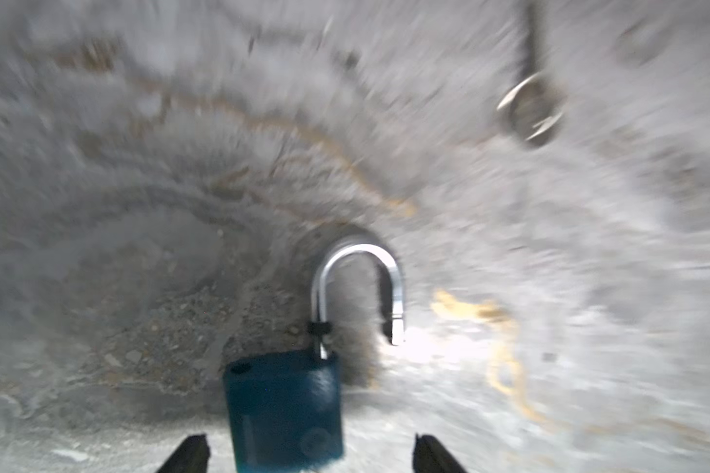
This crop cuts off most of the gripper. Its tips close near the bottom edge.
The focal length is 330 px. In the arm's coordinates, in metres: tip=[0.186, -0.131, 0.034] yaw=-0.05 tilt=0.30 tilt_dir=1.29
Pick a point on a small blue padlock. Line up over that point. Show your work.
Small blue padlock: at (282, 389)
Spot straight below the gripper: (306, 435)
Gap right in the picture ≈ -0.008 m
Gap up in the picture ≈ 0.015 m
Picture right, in the arm's axes = (cos(yaw), sin(yaw)) = (cos(-0.05), sin(-0.05)) = (0.999, -0.050)
Picture up, in the arm's axes = (-sin(yaw), cos(yaw)) = (0.050, 0.999)
Move = gap right × picture right + gap up × picture up = -0.008 × (0.999, -0.050) + 0.015 × (0.050, 0.999) = (-0.007, 0.015) m
Goal = tip + move = (0.186, -0.131) + (-0.007, 0.015) = (0.179, -0.116) m
Distance to move = √((-0.007)² + 0.015²) = 0.017 m
Lined up already (within 0.02 m)? 0.017 < 0.02, so yes
